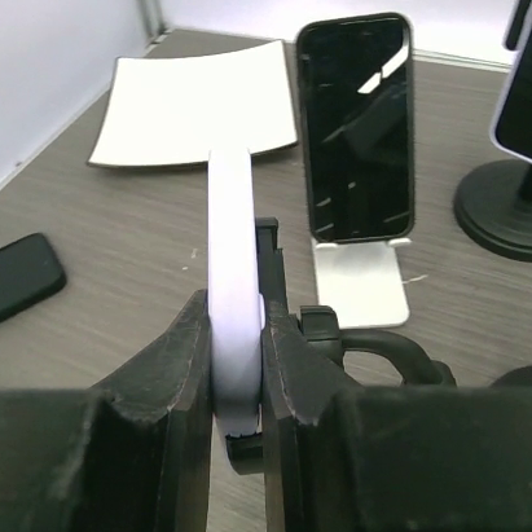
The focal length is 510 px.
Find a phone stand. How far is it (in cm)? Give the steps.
Location: (357, 276)
Endpoints: (316, 284), (402, 283)
Apparent span = √((402 - 316)² + (284 - 283)²) = 86 px
Real span ≈ 6.6 cm
Depth = focal length · real span / apparent span = 510 · 6.6 / 86 = 39.1 cm
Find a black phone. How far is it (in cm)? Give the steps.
Location: (352, 60)
Endpoints: (353, 18), (359, 240)
Apparent span = √((359 - 353)² + (240 - 18)²) = 222 px
Real span ≈ 14.7 cm
Depth = focal length · real span / apparent span = 510 · 14.7 / 222 = 33.8 cm
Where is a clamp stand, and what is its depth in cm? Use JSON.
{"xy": [522, 220], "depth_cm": 40.7}
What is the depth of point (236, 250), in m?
0.122
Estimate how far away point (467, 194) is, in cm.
43.7
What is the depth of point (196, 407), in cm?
8.2
